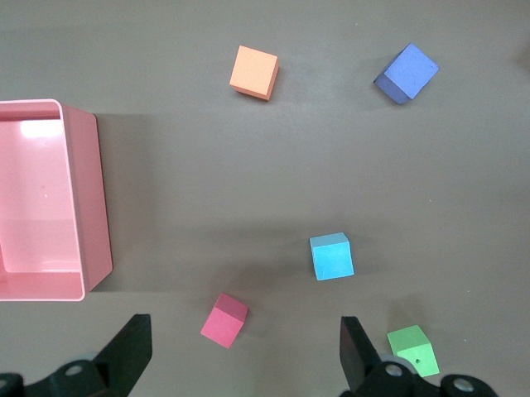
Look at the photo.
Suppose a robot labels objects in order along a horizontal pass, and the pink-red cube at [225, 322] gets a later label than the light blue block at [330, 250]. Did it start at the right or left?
right

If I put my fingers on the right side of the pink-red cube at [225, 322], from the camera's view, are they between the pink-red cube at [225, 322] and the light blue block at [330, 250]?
yes

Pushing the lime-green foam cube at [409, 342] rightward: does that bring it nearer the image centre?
no

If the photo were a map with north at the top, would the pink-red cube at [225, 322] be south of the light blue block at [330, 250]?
yes

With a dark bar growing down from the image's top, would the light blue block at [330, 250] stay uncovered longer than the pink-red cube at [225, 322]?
no

